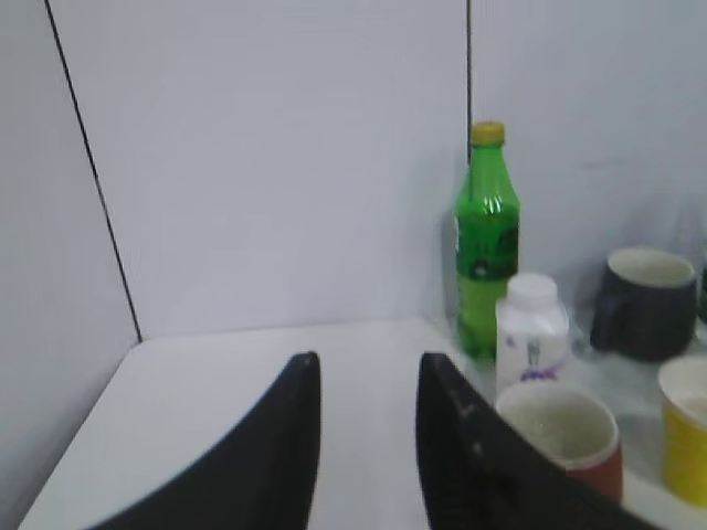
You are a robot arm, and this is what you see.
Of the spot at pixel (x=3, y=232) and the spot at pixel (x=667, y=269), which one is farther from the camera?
spot at pixel (x=667, y=269)

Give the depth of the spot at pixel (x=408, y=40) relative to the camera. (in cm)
54.2

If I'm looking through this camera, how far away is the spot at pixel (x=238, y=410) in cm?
52.2

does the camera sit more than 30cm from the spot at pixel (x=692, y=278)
yes

